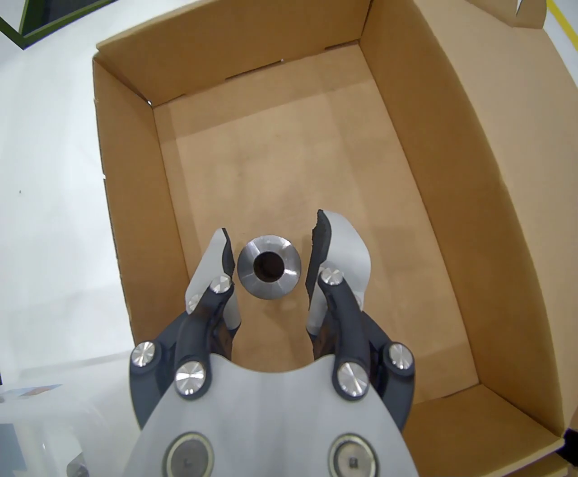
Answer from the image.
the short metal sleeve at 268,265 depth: 130 mm
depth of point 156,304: 136 mm
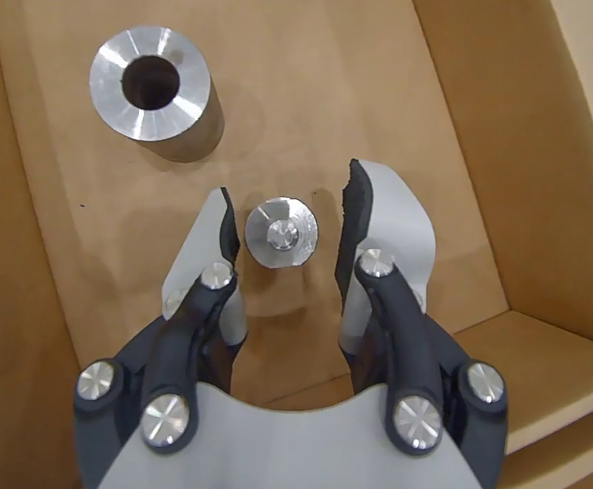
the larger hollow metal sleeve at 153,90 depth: 115 mm
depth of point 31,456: 122 mm
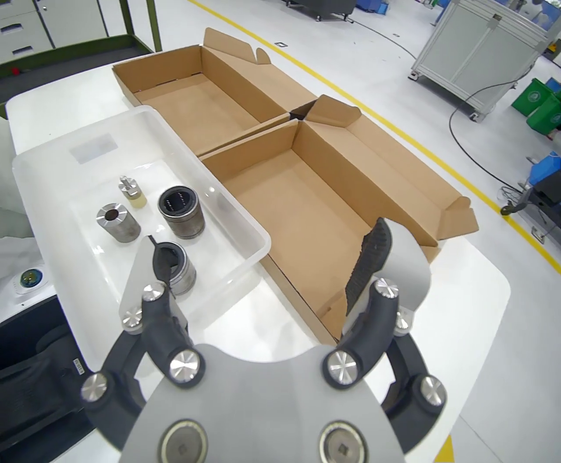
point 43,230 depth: 213 mm
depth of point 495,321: 333 mm
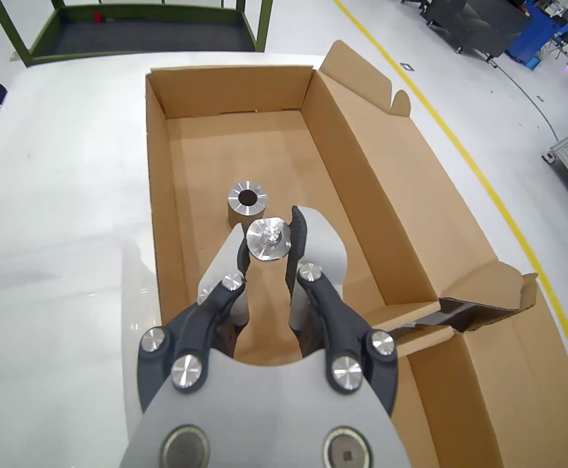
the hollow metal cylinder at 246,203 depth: 213 mm
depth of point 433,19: 2545 mm
